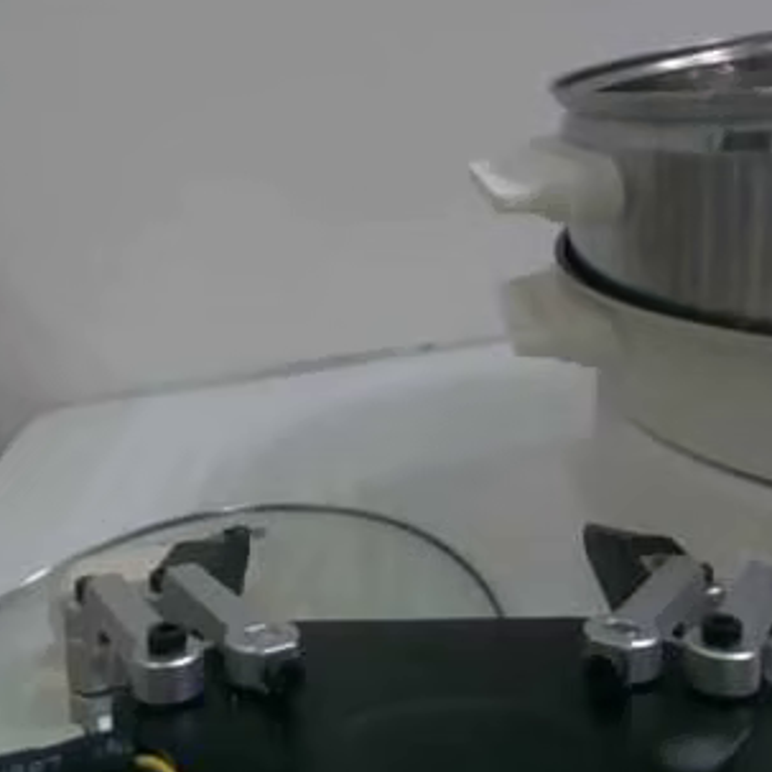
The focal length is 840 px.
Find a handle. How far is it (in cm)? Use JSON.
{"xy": [556, 182], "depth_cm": 30.1}
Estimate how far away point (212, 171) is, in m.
0.638
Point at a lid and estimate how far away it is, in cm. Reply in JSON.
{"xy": [342, 561], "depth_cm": 42.7}
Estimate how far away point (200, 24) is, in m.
0.601
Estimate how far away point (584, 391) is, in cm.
57.6
